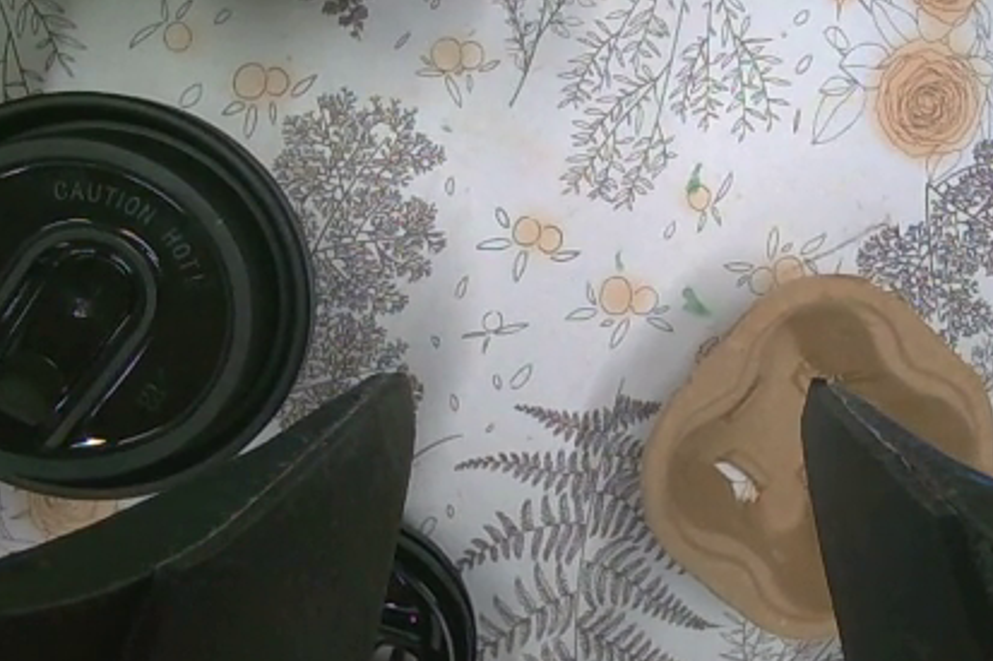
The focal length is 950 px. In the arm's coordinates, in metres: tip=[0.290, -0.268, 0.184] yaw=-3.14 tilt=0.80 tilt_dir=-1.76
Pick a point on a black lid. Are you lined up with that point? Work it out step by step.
Black lid: pixel (87, 268)
Going straight down, the gripper lands at: (516, 294)
Offset right in the image ≈ -0.096 m
Offset up in the image ≈ 0.017 m
Image right, in the arm's axes = (cos(yaw), sin(yaw)) = (cos(-3.14), sin(-3.14)) = (-1.000, -0.002)
Image up, in the arm's axes = (-sin(yaw), cos(yaw)) = (0.002, -1.000)
Move = offset right × image right + offset up × image up = -0.096 × (-1.000, -0.002) + 0.017 × (0.002, -1.000) = (0.096, -0.017) m
Goal = tip + move = (0.290, -0.268) + (0.096, -0.017) = (0.386, -0.285) m
Distance to move = √(0.096² + (-0.017)²) = 0.097 m
Lined up (within 0.02 m)? 0.097 ≥ 0.02, so no
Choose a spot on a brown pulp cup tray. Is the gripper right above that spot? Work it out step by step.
Brown pulp cup tray: pixel (727, 505)
Going straight down, the gripper lands at: (516, 294)
Offset right in the image ≈ 0.068 m
Offset up in the image ≈ -0.070 m
Image right, in the arm's axes = (cos(yaw), sin(yaw)) = (cos(-3.14), sin(-3.14)) = (-1.000, -0.002)
Image up, in the arm's axes = (-sin(yaw), cos(yaw)) = (0.002, -1.000)
Move = offset right × image right + offset up × image up = 0.068 × (-1.000, -0.002) + (-0.070) × (0.002, -1.000) = (-0.068, 0.070) m
Goal = tip + move = (0.290, -0.268) + (-0.068, 0.070) = (0.222, -0.198) m
Distance to move = √((-0.068)² + 0.070²) = 0.098 m
Lined up (within 0.02 m)? 0.098 ≥ 0.02, so no
